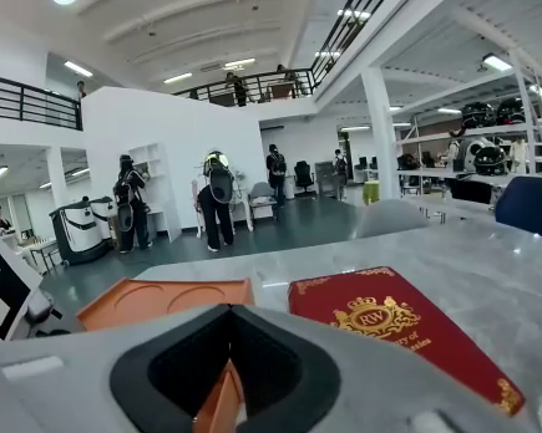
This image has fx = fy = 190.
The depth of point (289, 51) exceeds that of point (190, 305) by 4.16 m.
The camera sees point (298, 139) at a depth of 5.08 m.
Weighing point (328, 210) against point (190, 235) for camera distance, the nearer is point (190, 235).
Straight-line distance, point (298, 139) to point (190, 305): 5.42 m.
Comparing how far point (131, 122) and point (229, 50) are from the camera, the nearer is point (131, 122).
